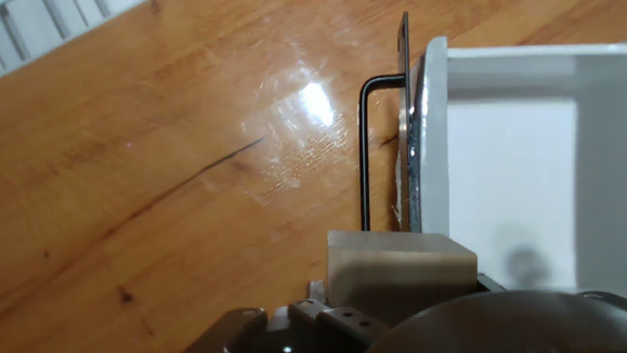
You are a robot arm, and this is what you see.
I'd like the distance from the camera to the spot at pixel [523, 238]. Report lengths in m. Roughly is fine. About 0.39 m from the camera.
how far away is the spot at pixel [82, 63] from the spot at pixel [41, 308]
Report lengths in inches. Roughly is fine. Roughly 9 in.
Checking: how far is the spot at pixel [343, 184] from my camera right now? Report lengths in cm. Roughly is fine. Estimated at 46 cm.
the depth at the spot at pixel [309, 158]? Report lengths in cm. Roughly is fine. About 46 cm from the camera.
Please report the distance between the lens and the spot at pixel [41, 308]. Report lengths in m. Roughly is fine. Approximately 0.46 m.
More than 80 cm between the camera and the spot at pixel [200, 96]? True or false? false
